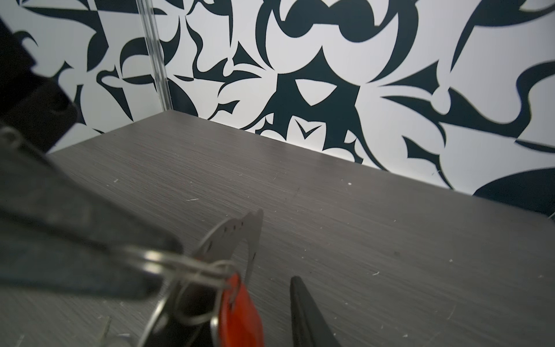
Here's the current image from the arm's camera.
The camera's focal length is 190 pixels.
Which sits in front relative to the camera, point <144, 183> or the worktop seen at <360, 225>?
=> the worktop seen at <360, 225>
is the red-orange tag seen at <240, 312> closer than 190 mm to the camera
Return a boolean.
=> true
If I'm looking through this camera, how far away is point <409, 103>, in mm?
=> 455 mm
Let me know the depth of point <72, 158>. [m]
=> 0.490 m
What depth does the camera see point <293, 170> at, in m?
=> 0.501 m
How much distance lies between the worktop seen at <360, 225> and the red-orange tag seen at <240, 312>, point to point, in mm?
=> 343 mm
